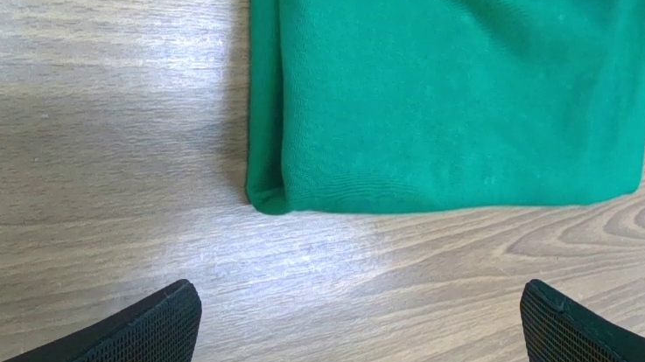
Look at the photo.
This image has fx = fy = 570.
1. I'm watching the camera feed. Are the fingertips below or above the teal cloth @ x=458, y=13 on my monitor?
below
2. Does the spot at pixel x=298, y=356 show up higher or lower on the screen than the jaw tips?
lower
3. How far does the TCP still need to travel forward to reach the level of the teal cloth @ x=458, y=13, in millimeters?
122
